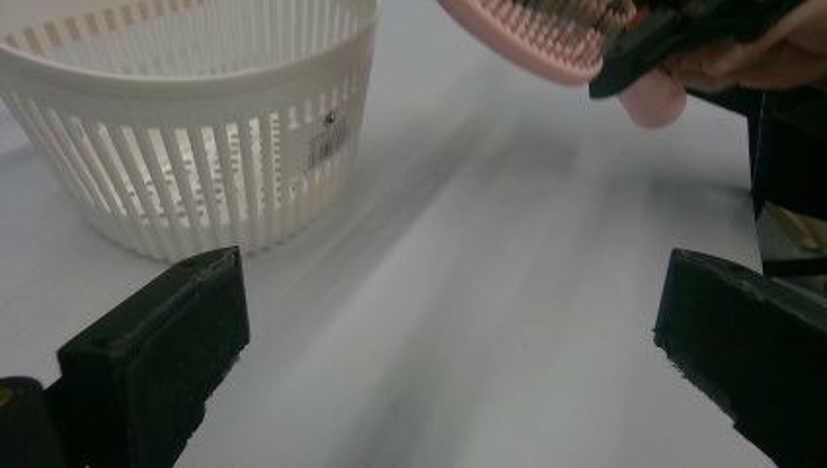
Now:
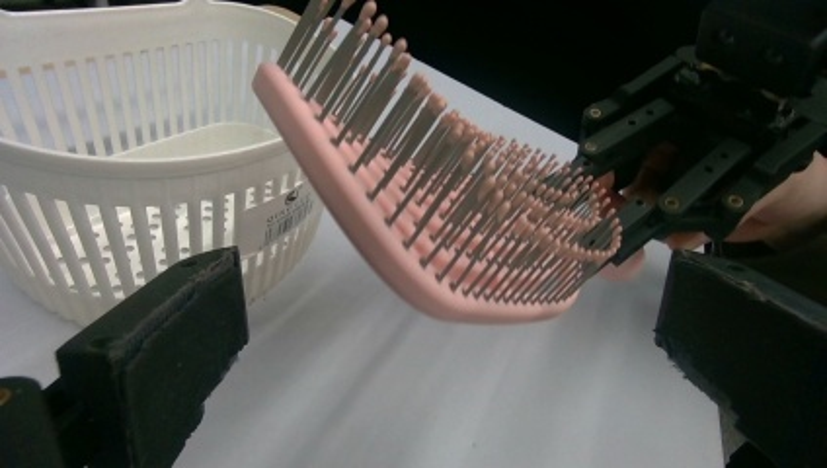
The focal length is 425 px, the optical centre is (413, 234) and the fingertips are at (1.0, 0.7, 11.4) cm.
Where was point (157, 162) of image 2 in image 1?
[205, 80]
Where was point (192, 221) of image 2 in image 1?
[242, 142]
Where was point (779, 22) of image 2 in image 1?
out of view
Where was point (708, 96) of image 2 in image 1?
out of view
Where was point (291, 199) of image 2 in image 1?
[330, 121]
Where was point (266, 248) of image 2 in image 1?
[310, 173]
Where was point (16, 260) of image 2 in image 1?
[91, 194]
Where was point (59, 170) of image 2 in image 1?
[122, 95]
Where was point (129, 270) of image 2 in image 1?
[190, 192]
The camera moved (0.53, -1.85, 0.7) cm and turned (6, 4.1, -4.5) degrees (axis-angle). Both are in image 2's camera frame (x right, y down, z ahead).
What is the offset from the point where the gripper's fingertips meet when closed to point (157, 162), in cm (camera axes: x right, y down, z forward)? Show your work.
Match in image 1: (205, 80)
Lens distortion: small
Without the rotation = (205, 80) rotated by (-6, -4.1, 4.5) degrees = (185, 107)
Disparity in y = 107 - 162 = -55 px
Pixels from centre = 107 - 234 = -127 px
Depth = (focal length * move down - pixels from centre * move ahead) / disparity = (425 * (-1.85) - (-127) * 0.7) / (-55) = (-786.25 - (-88.9)) / (-55) = -697.35 / (-55) = 12.7 cm
Right of the camera = (x - centre x) * depth / focal length = (157 - 413) * 12.7 / 425 = -7.6 cm
Down from the camera = (y - centre y) * depth / focal length = (162 - 234) * 12.7 / 425 = -2.2 cm
Offset = (right, down, depth) - fingertips = (-7.6, -2.2, 12.7) - (1.0, 0.7, 11.4) = (-8.6, -2.9, 1.3) cm
Between the fingers? no
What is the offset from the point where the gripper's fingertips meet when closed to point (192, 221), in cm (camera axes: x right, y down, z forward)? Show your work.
Match in image 1: (242, 142)
Lens distortion: small
Without the rotation = (242, 142) rotated by (-6, -4.1, 4.5) degrees = (215, 171)
Disparity in y = 171 - 221 = -50 px
Pixels from centre = 171 - 234 = -63 px
Depth = (focal length * move down - pixels from centre * move ahead) / disparity = (425 * (-1.85) - (-63) * 0.7) / (-50) = (-786.25 - (-44.1)) / (-50) = -742.15 / (-50) = 14.8 cm
Right of the camera = (x - centre x) * depth / focal length = (192 - 413) * 14.8 / 425 = -7.7 cm
Down from the camera = (y - centre y) * depth / focal length = (221 - 234) * 14.8 / 425 = -0.5 cm
Offset = (right, down, depth) - fingertips = (-7.7, -0.5, 14.8) - (1.0, 0.7, 11.4) = (-8.7, -1.2, 3.4) cm
Between the fingers? no
